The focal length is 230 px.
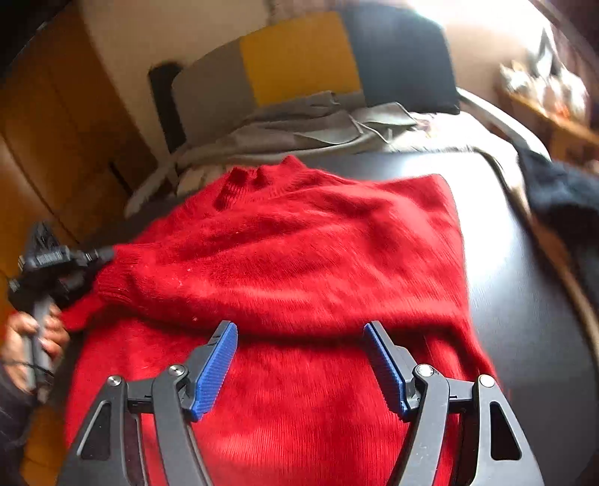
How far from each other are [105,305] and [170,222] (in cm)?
15.7

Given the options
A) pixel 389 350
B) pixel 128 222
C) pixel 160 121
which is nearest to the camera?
pixel 389 350

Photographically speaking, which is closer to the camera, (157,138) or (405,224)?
(405,224)

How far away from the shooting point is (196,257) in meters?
0.237

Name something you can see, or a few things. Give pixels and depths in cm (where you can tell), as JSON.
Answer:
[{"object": "dark garment", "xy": [562, 194]}, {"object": "dark worktop", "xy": [524, 280]}, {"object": "red knitted sweater", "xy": [300, 262], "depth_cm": 19.1}]

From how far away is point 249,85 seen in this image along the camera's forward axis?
0.650 m

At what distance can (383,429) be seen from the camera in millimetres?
102

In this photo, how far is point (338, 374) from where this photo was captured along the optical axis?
0.136m

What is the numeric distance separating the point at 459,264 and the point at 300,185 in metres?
0.192

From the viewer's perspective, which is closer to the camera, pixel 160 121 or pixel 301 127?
pixel 301 127

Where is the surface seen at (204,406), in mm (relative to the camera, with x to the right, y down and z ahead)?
(-33, 50, 64)

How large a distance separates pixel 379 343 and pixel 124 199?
136.7 cm

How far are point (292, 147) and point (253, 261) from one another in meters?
0.471

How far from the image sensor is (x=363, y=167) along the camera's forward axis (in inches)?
11.16

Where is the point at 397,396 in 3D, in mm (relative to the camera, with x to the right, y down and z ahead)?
(34, 47, 65)

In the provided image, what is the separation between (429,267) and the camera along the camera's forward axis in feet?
0.494

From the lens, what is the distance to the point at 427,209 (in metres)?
0.193

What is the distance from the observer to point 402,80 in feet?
1.767
